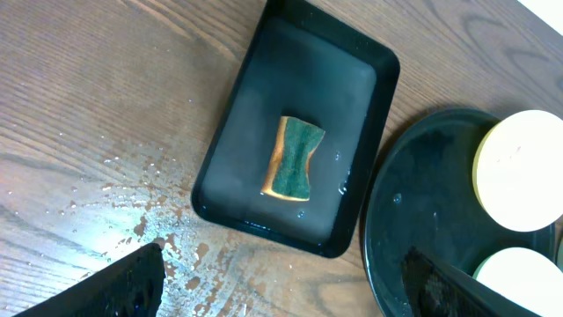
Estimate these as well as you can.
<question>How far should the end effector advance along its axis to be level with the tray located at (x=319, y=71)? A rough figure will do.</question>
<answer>About 31 cm along the axis.</answer>
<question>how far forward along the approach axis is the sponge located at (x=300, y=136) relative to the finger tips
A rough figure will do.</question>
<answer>Close to 23 cm.</answer>
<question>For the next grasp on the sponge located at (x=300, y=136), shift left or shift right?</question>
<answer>Right, no doubt.</answer>
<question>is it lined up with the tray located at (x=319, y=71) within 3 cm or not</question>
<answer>no</answer>
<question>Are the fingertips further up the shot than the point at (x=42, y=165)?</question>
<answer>No.</answer>
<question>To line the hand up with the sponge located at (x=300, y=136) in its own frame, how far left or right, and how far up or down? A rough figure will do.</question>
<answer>The gripper should go 2 cm right and 5 cm down.</answer>
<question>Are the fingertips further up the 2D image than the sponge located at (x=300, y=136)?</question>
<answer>No.</answer>
